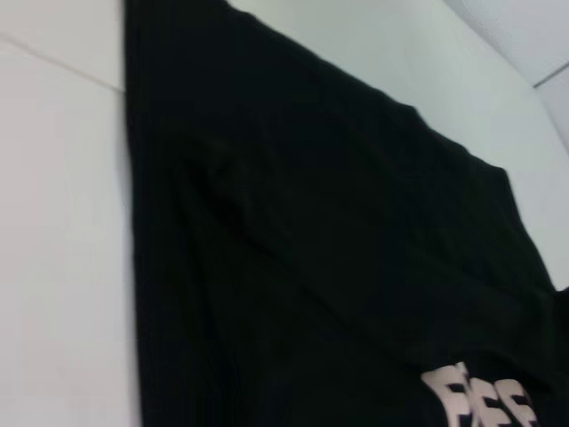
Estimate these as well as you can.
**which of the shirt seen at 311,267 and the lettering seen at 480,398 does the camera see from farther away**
The lettering

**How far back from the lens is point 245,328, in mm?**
280 millimetres

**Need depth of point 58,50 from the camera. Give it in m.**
0.293 metres

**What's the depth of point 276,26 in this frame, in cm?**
47.5 centimetres

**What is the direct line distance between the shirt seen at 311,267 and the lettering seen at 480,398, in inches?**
6.7 inches

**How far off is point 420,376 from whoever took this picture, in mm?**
361 millimetres

